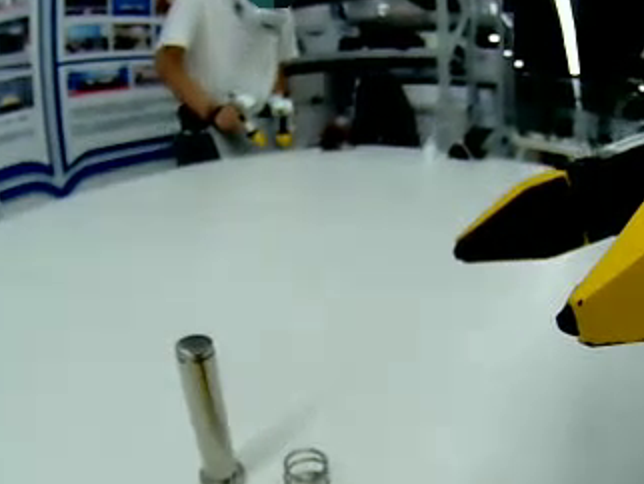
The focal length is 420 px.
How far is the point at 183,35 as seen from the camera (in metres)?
1.170

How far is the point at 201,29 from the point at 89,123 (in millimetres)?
1127

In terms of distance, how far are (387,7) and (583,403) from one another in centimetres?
397.2

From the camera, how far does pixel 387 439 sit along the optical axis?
0.153m

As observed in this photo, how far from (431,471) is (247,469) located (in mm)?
69

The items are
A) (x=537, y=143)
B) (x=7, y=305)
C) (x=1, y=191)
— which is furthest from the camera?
(x=537, y=143)

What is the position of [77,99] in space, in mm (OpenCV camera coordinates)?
(-1233, -820, 1873)

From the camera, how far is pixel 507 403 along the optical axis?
0.172 metres

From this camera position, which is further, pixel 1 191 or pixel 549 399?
pixel 1 191

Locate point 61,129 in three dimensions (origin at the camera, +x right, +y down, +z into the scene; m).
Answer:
(-1.296, -0.654, 1.835)

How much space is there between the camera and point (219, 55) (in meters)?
1.257

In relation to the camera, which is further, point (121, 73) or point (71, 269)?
point (121, 73)

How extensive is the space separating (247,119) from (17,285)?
112.0 cm

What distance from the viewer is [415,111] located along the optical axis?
7.613 feet

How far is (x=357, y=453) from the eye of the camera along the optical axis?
0.479ft

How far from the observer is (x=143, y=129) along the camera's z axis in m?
2.270

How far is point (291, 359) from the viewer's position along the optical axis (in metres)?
0.211

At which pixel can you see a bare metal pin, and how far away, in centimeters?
(207, 417), 11.8 centimeters
